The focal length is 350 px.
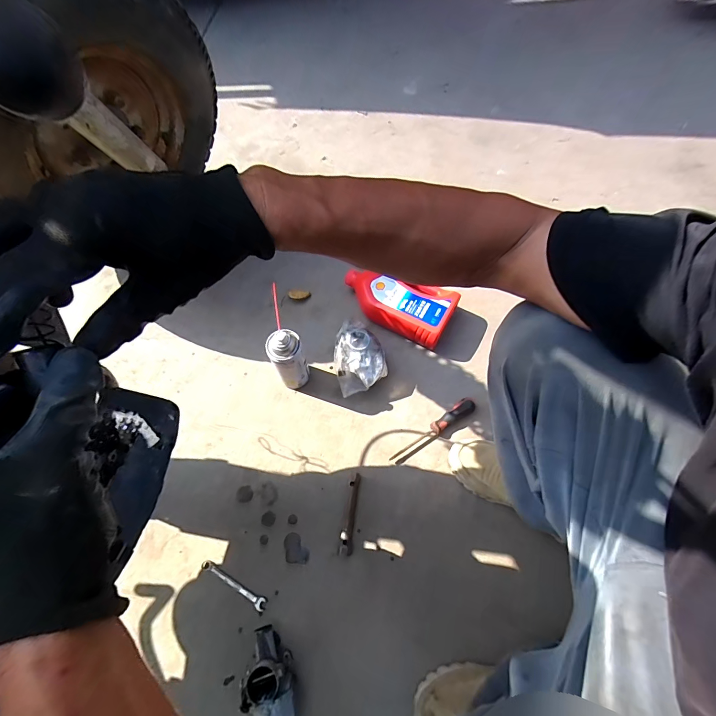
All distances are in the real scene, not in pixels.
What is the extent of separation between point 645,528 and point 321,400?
1.834ft

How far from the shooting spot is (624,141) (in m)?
1.103

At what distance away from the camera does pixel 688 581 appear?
221mm

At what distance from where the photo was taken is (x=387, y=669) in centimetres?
56.5

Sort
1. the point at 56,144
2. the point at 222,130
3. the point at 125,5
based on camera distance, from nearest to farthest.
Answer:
1. the point at 125,5
2. the point at 56,144
3. the point at 222,130

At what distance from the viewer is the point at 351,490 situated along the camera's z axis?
0.660 m

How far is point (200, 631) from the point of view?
586 millimetres

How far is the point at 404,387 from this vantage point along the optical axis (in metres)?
0.768

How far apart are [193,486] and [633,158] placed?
147.5cm

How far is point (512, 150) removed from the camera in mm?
1113

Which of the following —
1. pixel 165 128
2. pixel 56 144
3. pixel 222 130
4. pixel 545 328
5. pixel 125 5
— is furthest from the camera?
pixel 222 130

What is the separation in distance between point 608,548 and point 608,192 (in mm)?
1107

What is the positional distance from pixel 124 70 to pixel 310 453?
33.37 inches

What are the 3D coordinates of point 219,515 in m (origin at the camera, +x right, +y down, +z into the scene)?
(-0.260, 0.295, 0.661)

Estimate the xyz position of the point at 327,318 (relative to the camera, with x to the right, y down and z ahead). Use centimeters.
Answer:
(-7.2, -9.4, 82.8)

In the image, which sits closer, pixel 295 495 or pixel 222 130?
pixel 295 495

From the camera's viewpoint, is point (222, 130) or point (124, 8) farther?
point (222, 130)

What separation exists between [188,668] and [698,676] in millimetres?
667

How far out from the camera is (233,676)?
22.16 inches

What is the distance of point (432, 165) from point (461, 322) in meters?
0.549

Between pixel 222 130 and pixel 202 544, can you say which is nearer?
pixel 202 544

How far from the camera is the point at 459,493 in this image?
68.0cm

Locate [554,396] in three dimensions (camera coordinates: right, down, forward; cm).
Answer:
(17.0, 3.3, 30.5)
